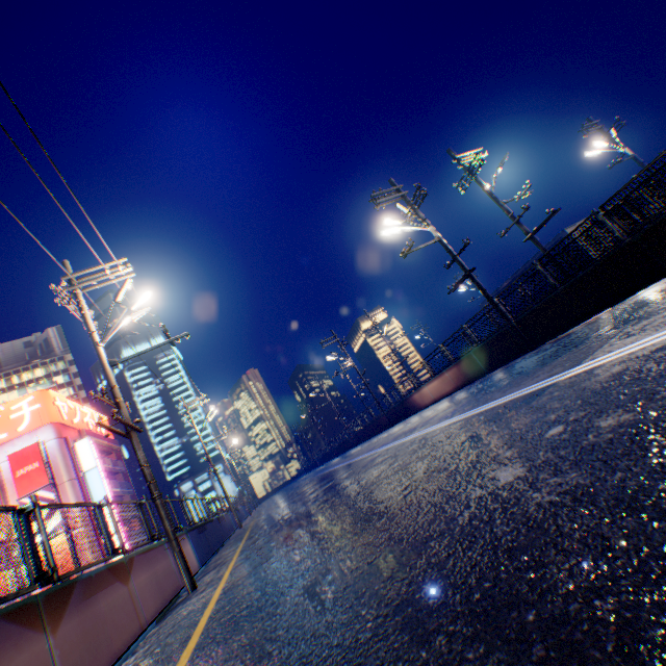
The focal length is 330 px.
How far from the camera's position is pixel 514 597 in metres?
1.36

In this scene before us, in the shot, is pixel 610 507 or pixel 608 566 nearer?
pixel 608 566

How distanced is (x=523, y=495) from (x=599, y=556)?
0.89m

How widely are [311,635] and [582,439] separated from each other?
2.28 metres

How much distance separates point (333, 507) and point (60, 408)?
139ft

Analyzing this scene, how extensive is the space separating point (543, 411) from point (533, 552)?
262cm

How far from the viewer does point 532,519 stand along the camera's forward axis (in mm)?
1825

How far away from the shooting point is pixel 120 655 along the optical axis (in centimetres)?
496

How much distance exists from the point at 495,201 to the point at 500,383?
10.0m

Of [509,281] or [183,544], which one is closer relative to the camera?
[183,544]

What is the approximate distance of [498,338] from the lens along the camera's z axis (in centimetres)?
1479

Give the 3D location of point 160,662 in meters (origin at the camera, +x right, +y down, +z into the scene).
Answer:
(-1.87, 3.58, 3.62)

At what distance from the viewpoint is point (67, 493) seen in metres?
31.8

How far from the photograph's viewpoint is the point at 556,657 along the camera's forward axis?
103 centimetres

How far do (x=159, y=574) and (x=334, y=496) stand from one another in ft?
14.3

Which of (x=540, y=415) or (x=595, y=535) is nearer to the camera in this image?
(x=595, y=535)

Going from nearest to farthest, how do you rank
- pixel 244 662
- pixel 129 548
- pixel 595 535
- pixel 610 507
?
pixel 595 535
pixel 610 507
pixel 244 662
pixel 129 548

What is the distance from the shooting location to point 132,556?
6.81 metres

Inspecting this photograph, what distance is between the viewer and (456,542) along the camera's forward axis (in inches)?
82.9

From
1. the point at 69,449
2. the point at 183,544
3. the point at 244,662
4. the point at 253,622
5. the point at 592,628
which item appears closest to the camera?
the point at 592,628

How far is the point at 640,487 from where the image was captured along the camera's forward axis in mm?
1532

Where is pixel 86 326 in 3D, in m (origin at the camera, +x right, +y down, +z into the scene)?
(-7.02, -0.19, 9.50)

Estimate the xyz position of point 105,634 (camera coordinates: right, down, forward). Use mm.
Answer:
(-3326, 4407, 4871)
